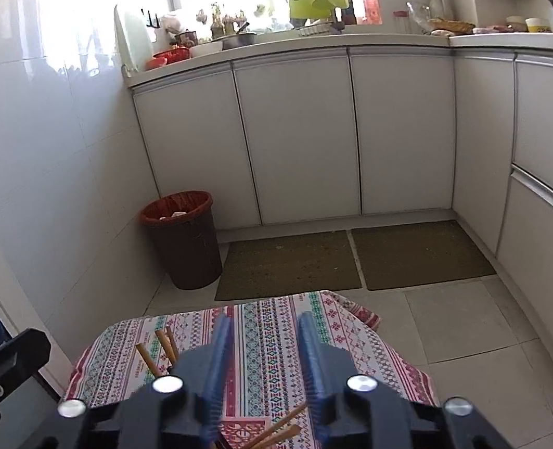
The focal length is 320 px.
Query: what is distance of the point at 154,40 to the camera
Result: approximately 1.261 m
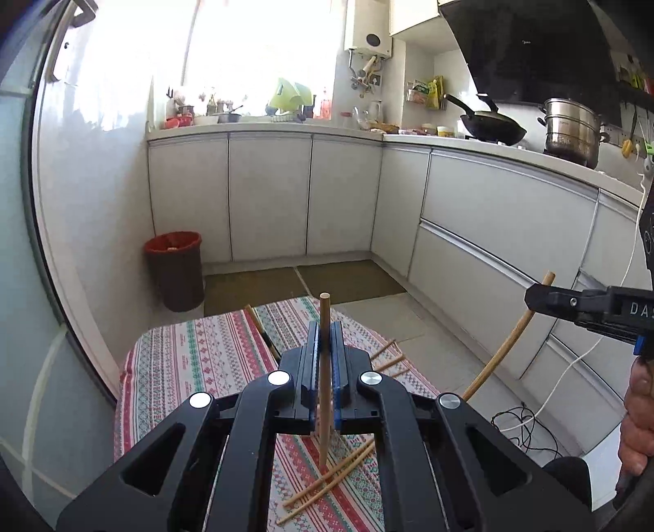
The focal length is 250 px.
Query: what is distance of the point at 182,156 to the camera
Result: approximately 0.930 m
